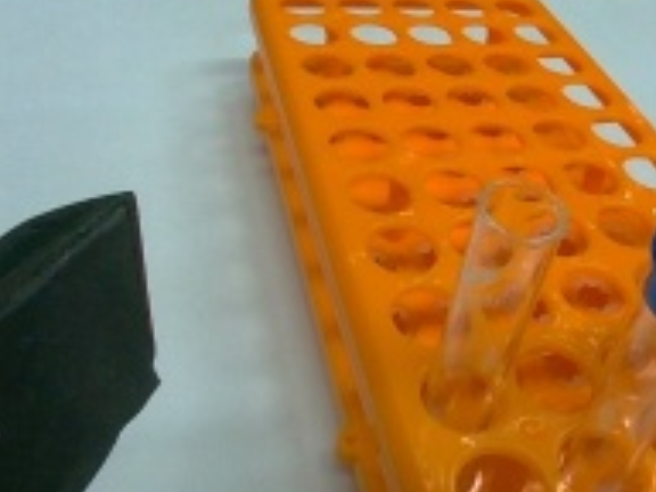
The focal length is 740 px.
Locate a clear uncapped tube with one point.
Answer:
[497, 298]

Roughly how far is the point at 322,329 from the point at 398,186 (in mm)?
45

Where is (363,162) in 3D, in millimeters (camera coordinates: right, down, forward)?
(11, -24, 213)

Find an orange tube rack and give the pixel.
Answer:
[469, 210]

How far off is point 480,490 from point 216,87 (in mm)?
223

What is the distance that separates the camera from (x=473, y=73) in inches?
10.12

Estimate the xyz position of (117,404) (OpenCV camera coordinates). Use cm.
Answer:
(-2.3, 1.7, 8.7)

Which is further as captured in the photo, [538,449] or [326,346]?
[326,346]

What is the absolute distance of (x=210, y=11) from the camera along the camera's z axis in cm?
36.7

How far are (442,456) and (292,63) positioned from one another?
5.86 inches

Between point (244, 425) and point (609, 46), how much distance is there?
0.30m

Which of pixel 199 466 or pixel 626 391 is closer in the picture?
pixel 626 391

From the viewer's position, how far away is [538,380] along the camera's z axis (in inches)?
6.53

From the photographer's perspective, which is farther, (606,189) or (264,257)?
(264,257)

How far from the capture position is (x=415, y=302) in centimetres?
17.7

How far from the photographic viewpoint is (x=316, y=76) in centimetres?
25.8

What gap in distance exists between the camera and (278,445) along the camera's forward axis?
0.660 ft

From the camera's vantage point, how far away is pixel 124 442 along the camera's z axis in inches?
7.84

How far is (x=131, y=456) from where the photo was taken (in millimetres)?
197
